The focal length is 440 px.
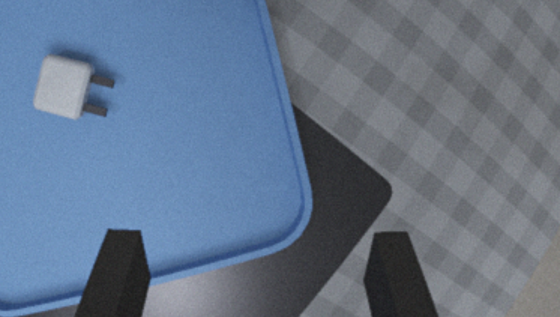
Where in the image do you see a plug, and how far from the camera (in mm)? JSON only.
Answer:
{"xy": [68, 87], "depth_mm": 293}

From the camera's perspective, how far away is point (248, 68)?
33.7 cm

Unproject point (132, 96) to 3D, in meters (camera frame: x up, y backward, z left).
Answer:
(0.047, -0.323, 0.112)

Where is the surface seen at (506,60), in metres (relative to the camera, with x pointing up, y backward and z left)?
(0.094, -0.385, -0.220)

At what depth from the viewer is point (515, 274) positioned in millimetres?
425

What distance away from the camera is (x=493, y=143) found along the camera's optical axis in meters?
0.394

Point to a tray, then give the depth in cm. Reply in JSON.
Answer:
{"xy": [162, 128], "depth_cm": 33.1}

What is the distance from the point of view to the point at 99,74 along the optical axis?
1.034 ft

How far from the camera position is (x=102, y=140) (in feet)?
1.059

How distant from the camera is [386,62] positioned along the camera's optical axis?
36.1 cm

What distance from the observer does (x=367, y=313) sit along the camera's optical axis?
0.393 metres

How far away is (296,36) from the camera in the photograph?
344 mm
